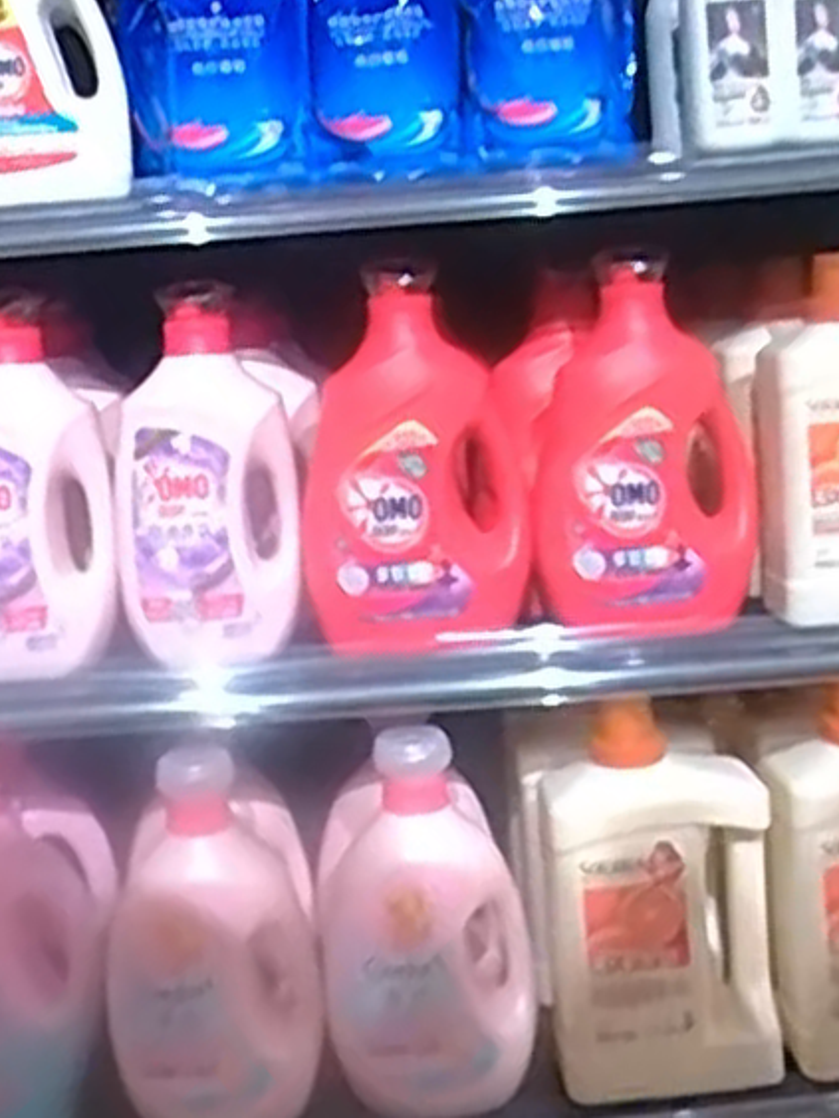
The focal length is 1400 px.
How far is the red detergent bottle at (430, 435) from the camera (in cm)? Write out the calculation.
Opposite edges: (417, 265), (417, 651)
Physical span ≈ 32.8 cm
Apparent span = 651 - 265 = 386 px
Depth = focal length * physical span / apparent span = 1400 * 32.8 / 386 = 119.0 cm
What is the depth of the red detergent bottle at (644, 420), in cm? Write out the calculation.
Opposite edges: (647, 255), (644, 632)
Physical span ≈ 32.3 cm
Apparent span = sqrt((647 - 644)^2 + (632 - 255)^2) = 377 px
Depth = focal length * physical span / apparent span = 1400 * 32.3 / 377 = 119.9 cm
